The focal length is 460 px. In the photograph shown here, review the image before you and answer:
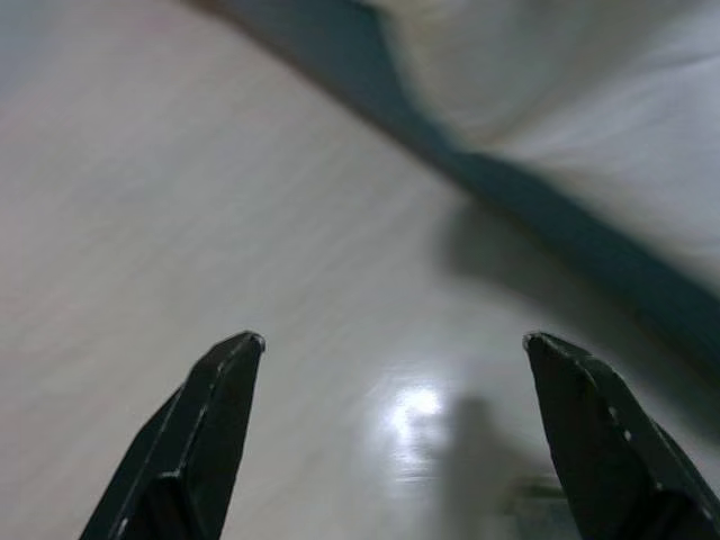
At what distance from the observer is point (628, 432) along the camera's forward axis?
0.246 ft

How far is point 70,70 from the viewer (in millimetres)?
840

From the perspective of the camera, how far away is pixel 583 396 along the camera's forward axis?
87 millimetres

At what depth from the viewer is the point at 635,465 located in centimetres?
7.1

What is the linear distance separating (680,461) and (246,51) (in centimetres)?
92.3

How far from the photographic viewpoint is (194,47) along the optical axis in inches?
33.40

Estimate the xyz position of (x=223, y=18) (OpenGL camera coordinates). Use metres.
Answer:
(-0.257, 0.463, -0.853)

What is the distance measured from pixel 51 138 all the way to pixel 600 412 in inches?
38.62

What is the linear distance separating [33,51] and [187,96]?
30.3cm

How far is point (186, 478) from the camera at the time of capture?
6.9cm

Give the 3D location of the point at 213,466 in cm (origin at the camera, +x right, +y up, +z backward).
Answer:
(-2.6, -3.5, -7.9)

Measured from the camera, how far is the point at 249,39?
847 mm

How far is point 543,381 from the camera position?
0.105m

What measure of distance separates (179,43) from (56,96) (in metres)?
0.240

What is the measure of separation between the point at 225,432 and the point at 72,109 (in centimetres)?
94.7

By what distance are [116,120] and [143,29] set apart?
0.185 m

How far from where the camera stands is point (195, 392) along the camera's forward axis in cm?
8.3

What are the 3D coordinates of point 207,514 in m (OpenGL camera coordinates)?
(-0.026, -0.042, -0.078)
